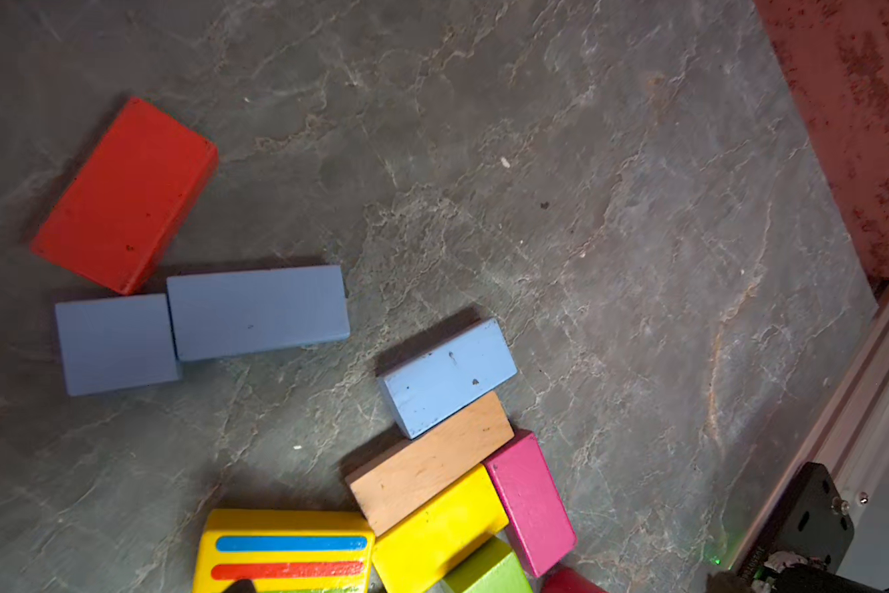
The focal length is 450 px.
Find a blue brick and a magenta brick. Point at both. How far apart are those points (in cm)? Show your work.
Blue brick: at (442, 381), depth ≈ 20.0 cm
Magenta brick: at (539, 531), depth ≈ 21.7 cm
Difference across the image ≈ 8.3 cm
Depth difference = 21.7 − 20.0 = 1.7 cm
Straight-line distance = √(difference across the image² + depth difference²) = √(8.3² + 1.7²) = 8.5 cm
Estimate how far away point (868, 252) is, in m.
0.43
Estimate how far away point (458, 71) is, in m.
0.23
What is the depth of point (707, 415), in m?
0.30
